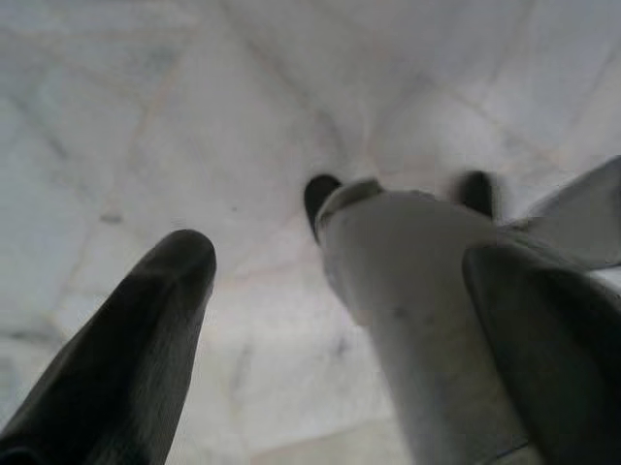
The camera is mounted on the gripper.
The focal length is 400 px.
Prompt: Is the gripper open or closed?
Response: The gripper is open, with its two fingers wide apart.

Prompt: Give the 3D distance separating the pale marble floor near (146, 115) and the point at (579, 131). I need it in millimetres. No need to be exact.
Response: roughly 635 millimeters

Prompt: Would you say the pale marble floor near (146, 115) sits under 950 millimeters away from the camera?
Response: yes

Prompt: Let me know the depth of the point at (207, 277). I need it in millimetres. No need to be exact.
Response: Looks like 96 millimeters.

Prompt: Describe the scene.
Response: The view looks down at a pale, veined stone floor. A blurry person's leg in light grey trousers and the tips of dark shoes appear on the right. Two dark gripper fingers reach in from the lower corners.

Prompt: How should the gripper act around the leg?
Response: Keep the fingers clear of it and don't grasp it, as it appears to belong to a person.

